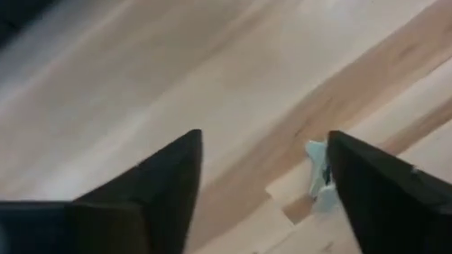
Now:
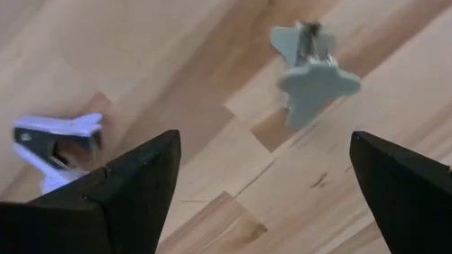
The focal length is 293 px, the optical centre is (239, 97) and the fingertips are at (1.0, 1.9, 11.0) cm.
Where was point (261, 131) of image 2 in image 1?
[289, 210]
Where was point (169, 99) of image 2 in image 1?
[227, 182]
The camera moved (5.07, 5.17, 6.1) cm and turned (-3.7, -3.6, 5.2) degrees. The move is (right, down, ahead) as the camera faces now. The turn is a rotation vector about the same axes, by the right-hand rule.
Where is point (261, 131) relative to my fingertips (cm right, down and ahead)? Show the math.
In image 1: (289, 210)
Lens distortion: small
With the camera's turn undone = (289, 210) rotated by (3.7, 3.6, -5.2) degrees = (316, 184)
Shift in x = 316 - 261 = 55 px
Pixels from centre = 316 - 239 = 77 px
Depth = (focal length × move right - pixels from centre × move ahead) / shift = (293 × 5.07 - 77 × 6.1) / 55 = (1485.51 - 469.7) / 55 = 1015.81 / 55 = 18.5 cm
Right of the camera = (x - centre x) × depth / focal length = (261 - 239) × 18.5 / 293 = 1.4 cm
Down from the camera = (y - centre y) × depth / focal length = (131 - 97) × 18.5 / 293 = 2.1 cm
Offset = (right, down, depth) - fingertips = (1.4, 2.1, 18.5) - (1.0, 1.9, 11.0) = (0.4, 0.2, 7.5) cm
If I closed now, would that point be between the fingertips? no
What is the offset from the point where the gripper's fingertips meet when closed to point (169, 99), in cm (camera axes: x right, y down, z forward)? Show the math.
In image 1: (227, 182)
Lens distortion: small
With the camera's turn undone = (227, 182) rotated by (3.7, 3.6, -5.2) degrees = (252, 162)
Shift in x = 252 - 169 = 83 px
Pixels from centre = 252 - 239 = 13 px
Depth = (focal length × move right - pixels from centre × move ahead) / shift = (293 × 5.07 - 13 × 6.1) / 83 = (1485.51 - 79.3) / 83 = 1406.21 / 83 = 16.9 cm
Right of the camera = (x - centre x) × depth / focal length = (169 - 239) × 16.9 / 293 = -4.0 cm
Down from the camera = (y - centre y) × depth / focal length = (99 - 97) × 16.9 / 293 = 0.1 cm
Offset = (right, down, depth) - fingertips = (-4.0, 0.1, 16.9) - (1.0, 1.9, 11.0) = (-5.0, -1.8, 5.9) cm
If I closed now, would that point be between the fingertips? no
